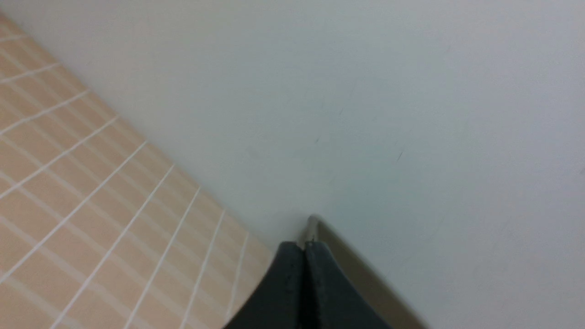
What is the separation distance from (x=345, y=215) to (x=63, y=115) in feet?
1.299

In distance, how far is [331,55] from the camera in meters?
0.533

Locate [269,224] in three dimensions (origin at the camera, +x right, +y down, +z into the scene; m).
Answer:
(-0.036, 0.081, 0.615)

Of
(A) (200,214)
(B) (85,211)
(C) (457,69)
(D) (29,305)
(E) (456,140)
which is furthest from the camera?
(A) (200,214)

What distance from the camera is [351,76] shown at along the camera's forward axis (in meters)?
0.542

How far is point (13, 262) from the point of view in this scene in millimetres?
325

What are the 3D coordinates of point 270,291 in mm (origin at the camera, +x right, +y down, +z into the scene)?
(-5, 26, 87)

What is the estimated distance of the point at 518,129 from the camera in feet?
1.846

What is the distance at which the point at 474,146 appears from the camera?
0.573 m

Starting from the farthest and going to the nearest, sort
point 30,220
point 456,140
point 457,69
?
point 456,140 → point 457,69 → point 30,220

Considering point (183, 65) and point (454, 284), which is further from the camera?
point (454, 284)

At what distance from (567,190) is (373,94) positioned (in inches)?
12.48

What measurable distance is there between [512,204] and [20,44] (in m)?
0.703

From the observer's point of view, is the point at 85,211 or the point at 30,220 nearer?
the point at 30,220

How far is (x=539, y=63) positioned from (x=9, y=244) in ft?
1.998

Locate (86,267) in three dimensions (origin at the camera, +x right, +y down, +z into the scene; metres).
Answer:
(-0.190, 0.089, 0.379)

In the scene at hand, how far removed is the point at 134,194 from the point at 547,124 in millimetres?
549

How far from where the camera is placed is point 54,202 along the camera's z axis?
0.402 metres

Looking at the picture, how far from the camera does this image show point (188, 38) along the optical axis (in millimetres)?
528

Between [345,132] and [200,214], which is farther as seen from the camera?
[200,214]

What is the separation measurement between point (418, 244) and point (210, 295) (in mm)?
318

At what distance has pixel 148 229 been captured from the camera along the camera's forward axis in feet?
1.609

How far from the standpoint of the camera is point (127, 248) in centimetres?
43.9
